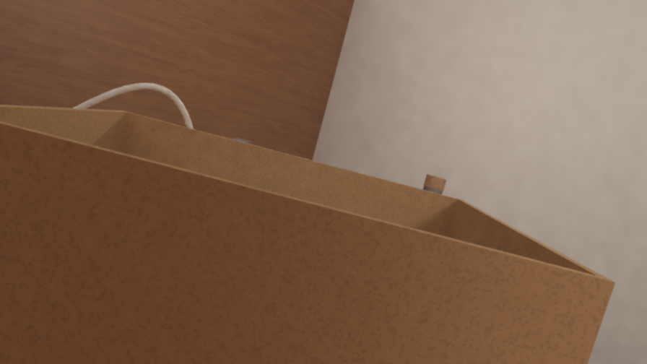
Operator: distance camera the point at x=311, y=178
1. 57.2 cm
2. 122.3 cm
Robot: 1
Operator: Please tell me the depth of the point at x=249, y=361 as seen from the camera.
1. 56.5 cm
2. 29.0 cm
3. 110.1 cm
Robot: 2
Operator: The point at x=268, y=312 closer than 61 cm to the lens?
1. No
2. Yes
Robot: 2
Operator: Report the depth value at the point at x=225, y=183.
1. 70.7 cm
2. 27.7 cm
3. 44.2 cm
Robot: 2
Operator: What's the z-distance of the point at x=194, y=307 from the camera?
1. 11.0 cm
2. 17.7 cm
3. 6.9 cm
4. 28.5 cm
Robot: 4
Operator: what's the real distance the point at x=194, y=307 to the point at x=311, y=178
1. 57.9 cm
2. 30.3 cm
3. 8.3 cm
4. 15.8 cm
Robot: 2
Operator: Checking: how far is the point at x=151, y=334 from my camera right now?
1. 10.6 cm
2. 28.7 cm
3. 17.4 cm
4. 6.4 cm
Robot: 2
